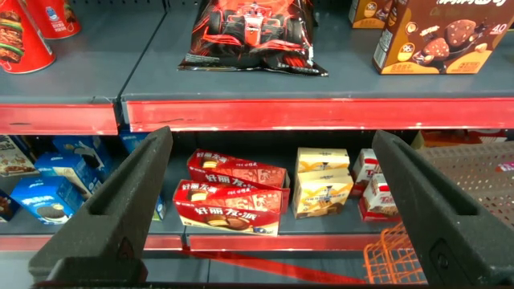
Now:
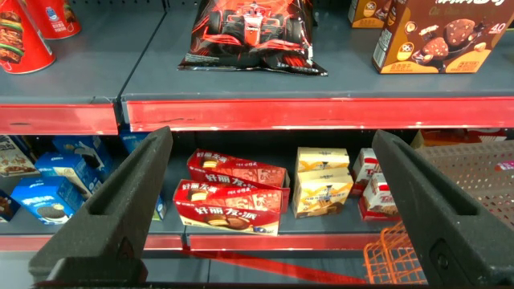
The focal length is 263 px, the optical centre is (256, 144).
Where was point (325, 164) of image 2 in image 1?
[325, 164]
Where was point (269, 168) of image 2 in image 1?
[269, 169]
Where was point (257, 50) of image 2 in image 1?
[257, 51]
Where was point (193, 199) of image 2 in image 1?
[193, 199]
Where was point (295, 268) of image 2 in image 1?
[295, 268]
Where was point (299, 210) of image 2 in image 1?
[299, 211]
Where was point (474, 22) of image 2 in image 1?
[475, 22]
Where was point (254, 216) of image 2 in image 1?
[254, 216]
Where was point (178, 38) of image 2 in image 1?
[178, 38]
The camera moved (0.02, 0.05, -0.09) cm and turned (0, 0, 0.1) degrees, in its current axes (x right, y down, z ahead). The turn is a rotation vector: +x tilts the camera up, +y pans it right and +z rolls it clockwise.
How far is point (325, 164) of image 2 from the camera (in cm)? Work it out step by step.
Match in image 1: (325, 164)
Lens distortion: small
Corrected for the turn = (325, 164) rotated by (0, 0, -0.1) degrees = (325, 164)
Parallax in x = 325 − 325 = 0 px, too small to triangulate
Depth by eye ≈ 66.3 cm
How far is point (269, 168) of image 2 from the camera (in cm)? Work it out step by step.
Match in image 1: (269, 169)
Lens distortion: small
Corrected for the turn = (269, 169) rotated by (0, 0, -0.1) degrees = (269, 169)
Parallax in y = 169 − 168 = 1 px, too small to triangulate
Depth by eye ≈ 66.7 cm
